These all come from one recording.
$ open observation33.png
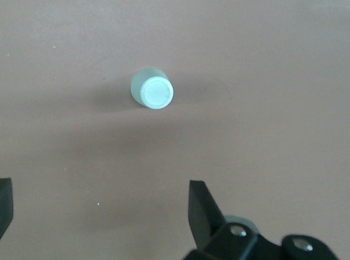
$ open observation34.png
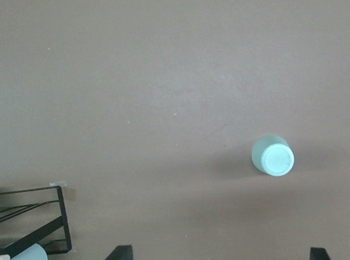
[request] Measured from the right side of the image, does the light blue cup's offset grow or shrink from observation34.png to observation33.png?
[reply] grow
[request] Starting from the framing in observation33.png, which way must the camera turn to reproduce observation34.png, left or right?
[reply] left
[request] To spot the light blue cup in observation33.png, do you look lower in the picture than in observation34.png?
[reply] no
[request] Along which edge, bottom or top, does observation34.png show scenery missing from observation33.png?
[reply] top
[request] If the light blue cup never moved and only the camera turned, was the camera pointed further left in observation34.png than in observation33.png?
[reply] yes
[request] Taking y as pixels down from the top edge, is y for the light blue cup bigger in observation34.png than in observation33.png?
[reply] yes
